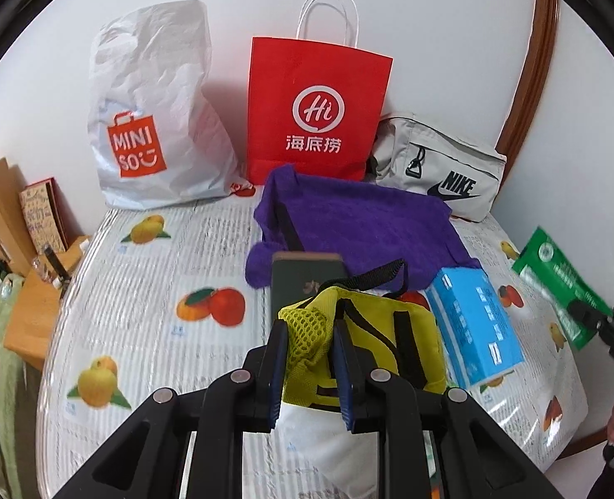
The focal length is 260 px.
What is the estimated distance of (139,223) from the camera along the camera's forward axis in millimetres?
352

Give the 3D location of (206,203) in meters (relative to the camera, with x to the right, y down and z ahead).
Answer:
(-0.172, -0.080, 0.409)

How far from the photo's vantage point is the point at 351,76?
0.337m

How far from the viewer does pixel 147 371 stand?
0.208 meters

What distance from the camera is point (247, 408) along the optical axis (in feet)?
0.212

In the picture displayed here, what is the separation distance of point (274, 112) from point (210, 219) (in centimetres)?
20.1

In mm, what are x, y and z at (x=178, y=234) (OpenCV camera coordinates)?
(-192, -24, 349)

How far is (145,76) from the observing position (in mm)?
213

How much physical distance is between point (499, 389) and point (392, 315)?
10.87 inches

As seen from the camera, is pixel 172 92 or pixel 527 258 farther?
pixel 172 92

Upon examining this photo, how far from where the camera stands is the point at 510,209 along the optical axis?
60.5 centimetres

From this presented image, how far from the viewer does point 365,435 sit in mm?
198

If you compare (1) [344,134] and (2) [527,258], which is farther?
(1) [344,134]

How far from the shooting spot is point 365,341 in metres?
0.129

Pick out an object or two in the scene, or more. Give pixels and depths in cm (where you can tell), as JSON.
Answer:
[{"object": "white MINISO bag", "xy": [155, 115], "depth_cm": 25.0}, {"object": "blue tissue pack", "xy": [475, 323], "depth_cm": 24.4}, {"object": "packet", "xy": [563, 281]}, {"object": "dark green book", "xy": [305, 277], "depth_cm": 25.0}, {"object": "purple towel", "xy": [363, 227], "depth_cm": 41.4}, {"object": "red paper bag", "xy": [317, 111], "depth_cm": 37.5}]

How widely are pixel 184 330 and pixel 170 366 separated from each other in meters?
0.046

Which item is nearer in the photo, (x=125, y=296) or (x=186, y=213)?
(x=125, y=296)

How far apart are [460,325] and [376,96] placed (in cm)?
37.4
